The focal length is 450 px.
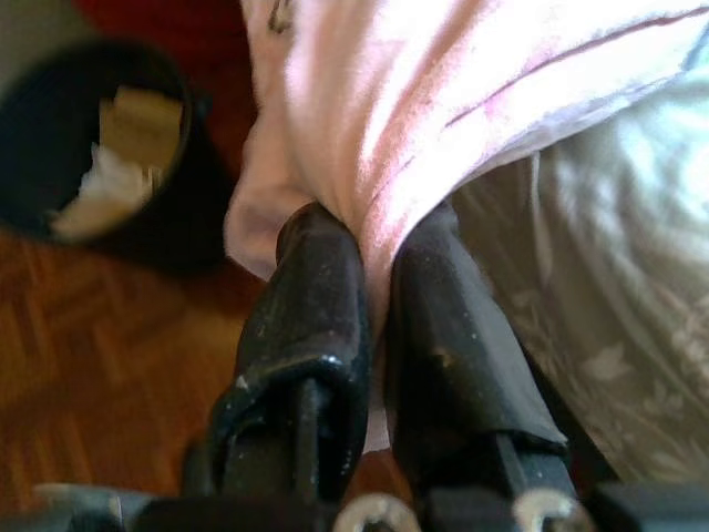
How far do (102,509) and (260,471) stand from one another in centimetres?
2.1

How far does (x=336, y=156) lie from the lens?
0.074m

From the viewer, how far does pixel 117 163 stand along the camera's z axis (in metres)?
0.758

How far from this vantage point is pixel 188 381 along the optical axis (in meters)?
0.817

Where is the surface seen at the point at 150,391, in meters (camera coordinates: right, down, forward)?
(-0.370, 0.240, 0.817)

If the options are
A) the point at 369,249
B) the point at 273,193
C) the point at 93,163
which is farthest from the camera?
the point at 93,163

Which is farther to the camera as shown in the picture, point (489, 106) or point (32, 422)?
point (32, 422)

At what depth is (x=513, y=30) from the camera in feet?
0.239

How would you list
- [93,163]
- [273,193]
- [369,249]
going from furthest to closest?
[93,163] → [273,193] → [369,249]

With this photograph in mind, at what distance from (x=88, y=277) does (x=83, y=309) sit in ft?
0.213

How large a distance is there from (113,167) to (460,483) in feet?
2.720

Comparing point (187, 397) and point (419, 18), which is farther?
point (187, 397)

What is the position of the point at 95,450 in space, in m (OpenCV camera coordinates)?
(-0.461, 0.342, 0.801)

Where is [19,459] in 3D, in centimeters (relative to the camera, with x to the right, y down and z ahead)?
(-60.4, 36.1, 81.0)

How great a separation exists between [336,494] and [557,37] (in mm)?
85

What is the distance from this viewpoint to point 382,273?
6.4cm

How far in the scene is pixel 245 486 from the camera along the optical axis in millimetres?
65

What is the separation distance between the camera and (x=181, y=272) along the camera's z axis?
2.751 ft

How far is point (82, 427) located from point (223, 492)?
0.927 m

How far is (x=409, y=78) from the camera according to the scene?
0.241 feet

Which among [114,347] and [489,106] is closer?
[489,106]

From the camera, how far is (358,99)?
0.247ft

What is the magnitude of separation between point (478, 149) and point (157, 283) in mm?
897
